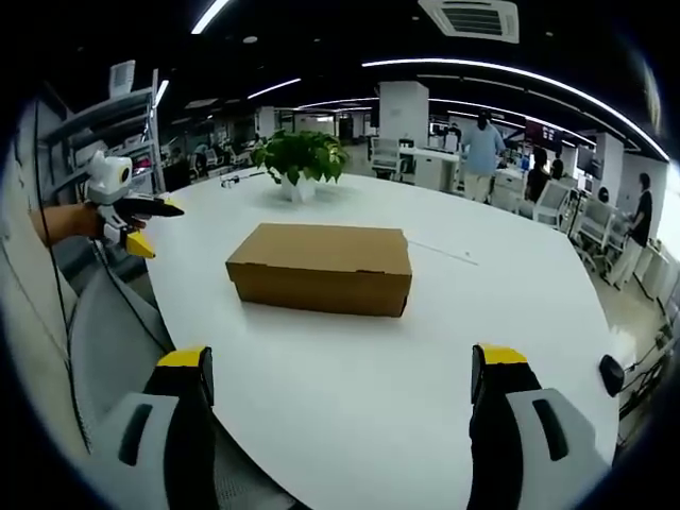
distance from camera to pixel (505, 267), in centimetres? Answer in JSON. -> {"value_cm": 46.4}
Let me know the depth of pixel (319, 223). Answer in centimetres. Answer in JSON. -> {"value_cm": 68.9}
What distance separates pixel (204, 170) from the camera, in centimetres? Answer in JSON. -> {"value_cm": 478.2}
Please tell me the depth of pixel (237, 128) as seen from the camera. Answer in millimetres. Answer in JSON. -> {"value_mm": 5221}
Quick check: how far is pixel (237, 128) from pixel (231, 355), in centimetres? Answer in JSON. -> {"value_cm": 676.9}
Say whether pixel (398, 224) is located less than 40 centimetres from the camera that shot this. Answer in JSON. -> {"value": false}
